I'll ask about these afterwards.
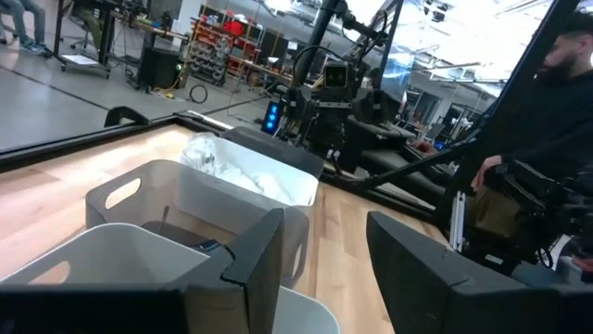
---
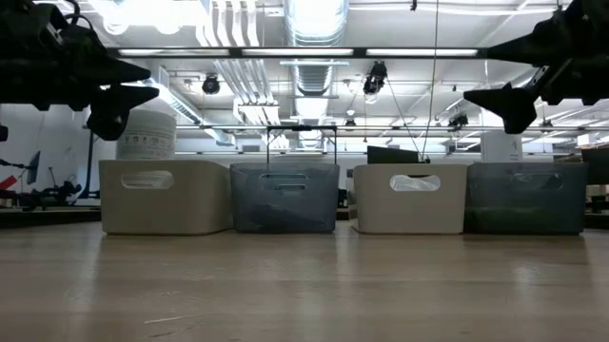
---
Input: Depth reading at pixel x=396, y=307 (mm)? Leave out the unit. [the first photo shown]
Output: 83
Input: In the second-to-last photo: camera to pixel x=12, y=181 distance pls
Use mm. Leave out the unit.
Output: 340
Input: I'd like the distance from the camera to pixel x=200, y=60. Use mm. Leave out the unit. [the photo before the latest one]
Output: 3864
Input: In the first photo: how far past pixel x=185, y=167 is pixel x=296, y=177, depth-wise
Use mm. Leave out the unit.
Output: 117
